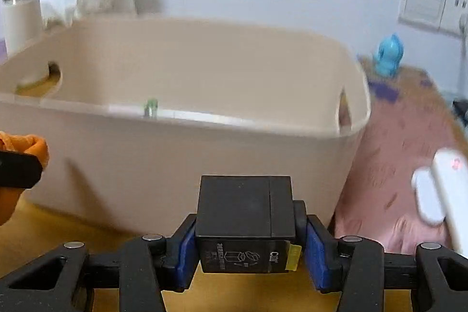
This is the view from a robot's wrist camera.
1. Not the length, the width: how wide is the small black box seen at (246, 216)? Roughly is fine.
I'd estimate 3 cm.
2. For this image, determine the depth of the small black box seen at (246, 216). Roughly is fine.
The depth is 12 cm.
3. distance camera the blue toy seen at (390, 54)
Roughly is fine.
That's 58 cm.
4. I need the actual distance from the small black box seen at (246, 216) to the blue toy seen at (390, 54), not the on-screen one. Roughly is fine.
It's about 54 cm.
